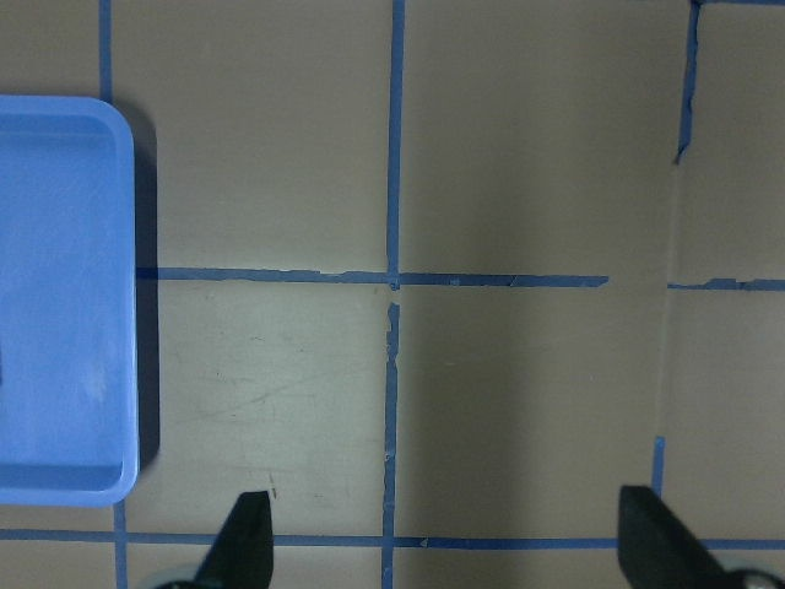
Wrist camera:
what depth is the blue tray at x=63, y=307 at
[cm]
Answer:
Somewhere near 48.2 centimeters.
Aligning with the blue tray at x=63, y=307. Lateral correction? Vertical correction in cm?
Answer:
29.6 centimeters left and 1.4 centimeters up to line up with the blue tray at x=63, y=307.
